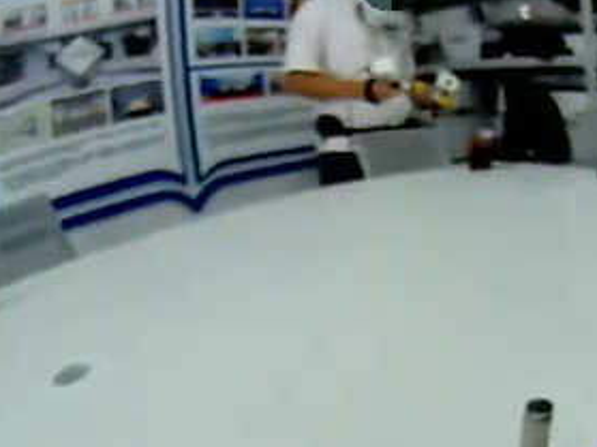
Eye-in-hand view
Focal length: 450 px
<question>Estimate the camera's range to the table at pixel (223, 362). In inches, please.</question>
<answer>13 in.</answer>
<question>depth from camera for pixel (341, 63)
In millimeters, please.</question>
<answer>1461 mm.</answer>
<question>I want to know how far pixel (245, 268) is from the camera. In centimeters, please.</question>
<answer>58 cm.</answer>
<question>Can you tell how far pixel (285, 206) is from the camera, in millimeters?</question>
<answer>1027 mm.</answer>
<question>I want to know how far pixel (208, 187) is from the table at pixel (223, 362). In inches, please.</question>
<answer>79 in.</answer>
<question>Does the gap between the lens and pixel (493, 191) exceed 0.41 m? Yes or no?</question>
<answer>Yes.</answer>
